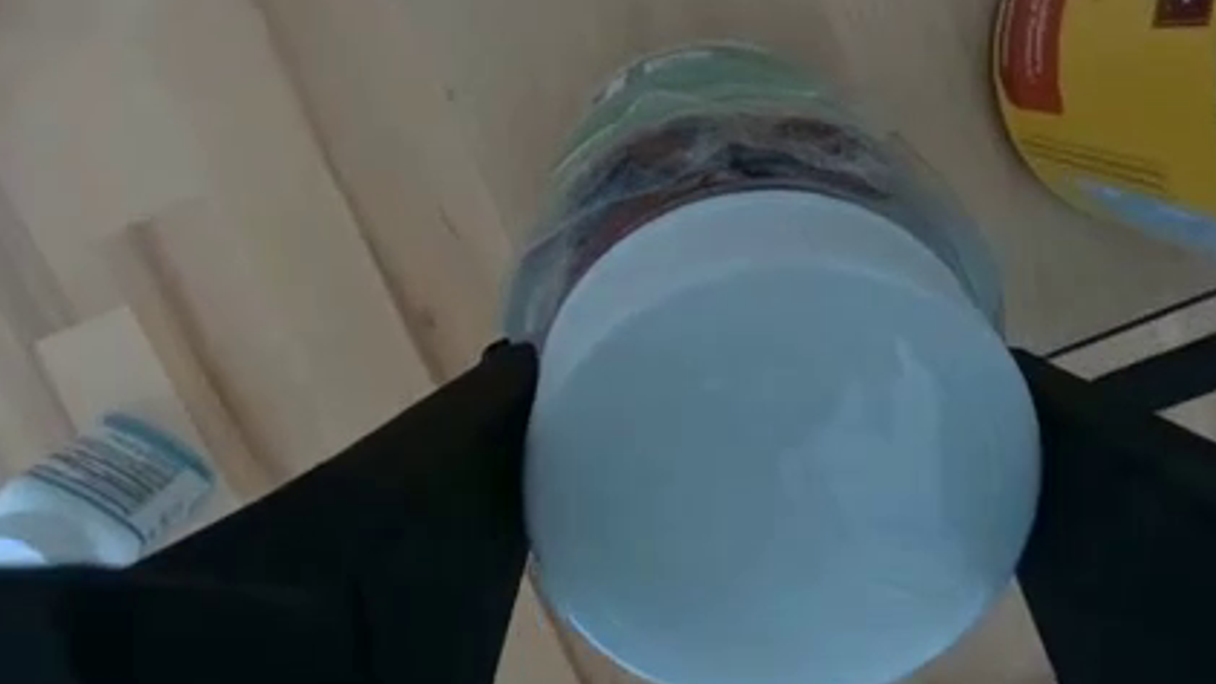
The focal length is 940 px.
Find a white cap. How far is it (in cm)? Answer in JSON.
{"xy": [787, 443], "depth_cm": 8.6}
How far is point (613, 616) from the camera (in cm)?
9.0
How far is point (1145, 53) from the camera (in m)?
0.136
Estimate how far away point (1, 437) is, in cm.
36.1
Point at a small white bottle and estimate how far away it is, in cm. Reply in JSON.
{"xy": [88, 512], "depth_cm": 30.5}
